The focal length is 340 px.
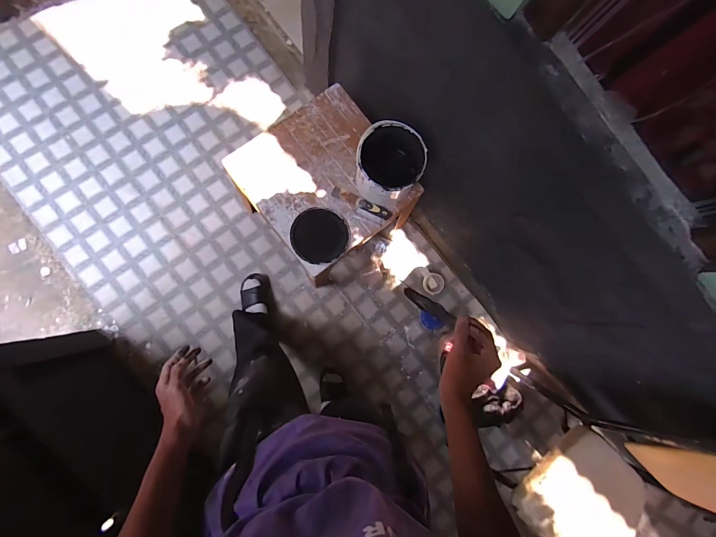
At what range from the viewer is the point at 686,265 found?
26.30 inches

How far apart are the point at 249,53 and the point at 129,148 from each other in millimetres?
684

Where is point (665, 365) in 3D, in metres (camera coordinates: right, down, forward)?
(0.803, 0.252, 0.891)

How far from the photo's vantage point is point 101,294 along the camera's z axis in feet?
4.573

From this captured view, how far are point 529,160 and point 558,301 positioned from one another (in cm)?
53.5

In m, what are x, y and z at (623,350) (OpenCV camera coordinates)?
(0.799, 0.248, 1.030)

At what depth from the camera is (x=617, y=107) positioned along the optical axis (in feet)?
2.082

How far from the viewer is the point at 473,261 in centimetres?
142.1

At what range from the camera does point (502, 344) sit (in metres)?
1.583

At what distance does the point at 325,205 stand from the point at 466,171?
46.0 centimetres

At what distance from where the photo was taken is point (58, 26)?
1529 millimetres

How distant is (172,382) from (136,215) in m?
1.189

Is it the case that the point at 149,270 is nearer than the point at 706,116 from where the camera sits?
No

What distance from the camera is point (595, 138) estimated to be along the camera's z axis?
0.655 metres

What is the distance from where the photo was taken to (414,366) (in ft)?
5.065

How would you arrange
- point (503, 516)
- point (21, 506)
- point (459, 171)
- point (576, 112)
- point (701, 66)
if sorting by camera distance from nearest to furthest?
point (503, 516) < point (701, 66) < point (576, 112) < point (21, 506) < point (459, 171)

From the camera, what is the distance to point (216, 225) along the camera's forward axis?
1488 mm

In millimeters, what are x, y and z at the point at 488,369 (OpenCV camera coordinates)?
(203, 158, 534)

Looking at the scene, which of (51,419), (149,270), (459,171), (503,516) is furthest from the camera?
(149,270)

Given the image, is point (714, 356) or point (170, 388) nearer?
point (170, 388)

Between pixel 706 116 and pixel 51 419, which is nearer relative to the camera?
pixel 706 116

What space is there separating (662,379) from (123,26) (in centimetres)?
244.6

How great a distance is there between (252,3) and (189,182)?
932 millimetres
